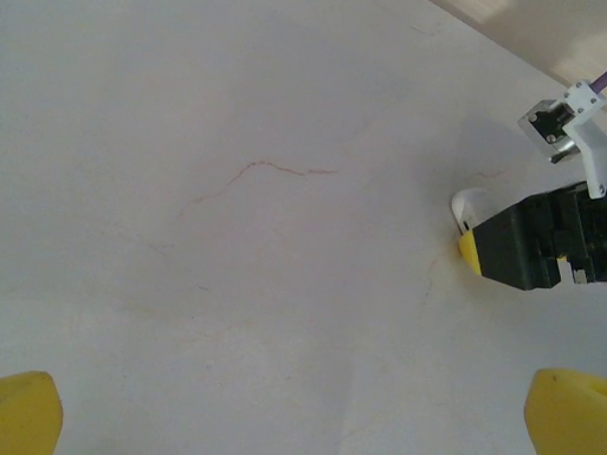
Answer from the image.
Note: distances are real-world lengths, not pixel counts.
How much distance lies between the spot at [6, 434] and the spot at [246, 433], point to point? Tell me briefly. That's roughly 0.161 metres.
Can you tell if the spot at [92, 400] is closer to the camera than the spot at [6, 434]? Return a boolean. false
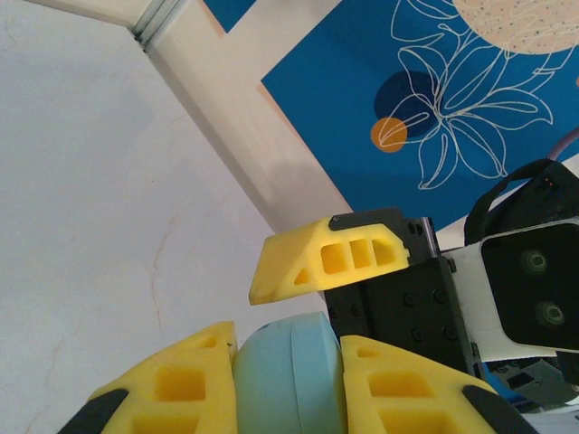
How much distance lies between the spot at [144, 129] and the spot at [232, 391], point to point? Tell me briefly. That's roughly 0.552 metres.
Can you tell if the spot at [509, 286] is closer to the camera than the spot at [144, 129]? Return a boolean. true
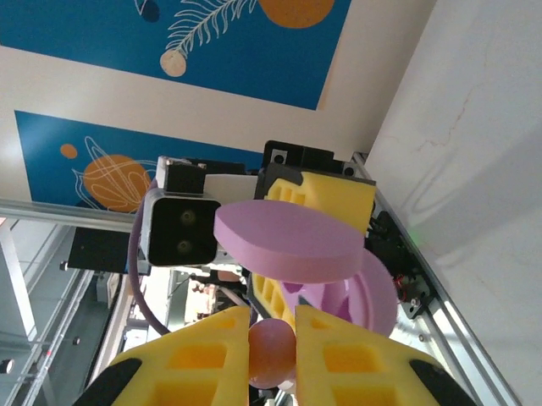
How much distance lies between the spot at [441, 186] and the spot at [113, 299], point to point? Tell me briefly. That's roughly 6.130 metres.
Can you tell if the spot at [285, 108] is closer to the camera than the spot at [113, 299]? Return a boolean. true
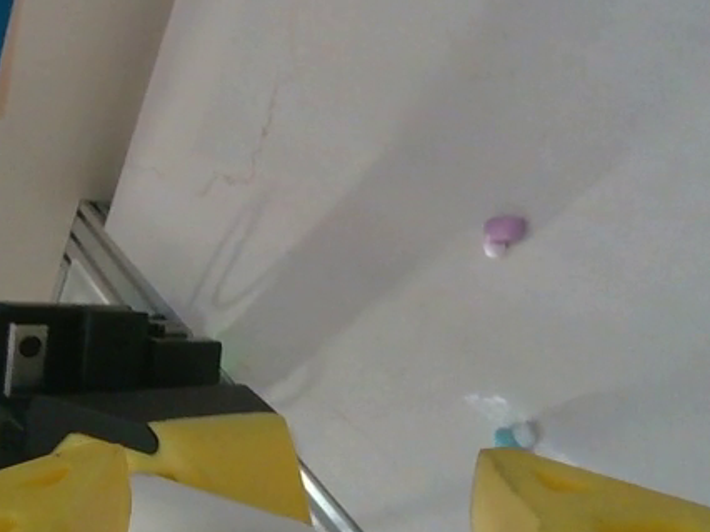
How much distance lies between the spot at [314, 50] and the spot at [142, 12], point to point? Tell me briefly. That's roughly 0.282 metres.
Can you tell if the spot at [80, 257] is closer to the camera than the spot at [314, 50]? Return a boolean. false
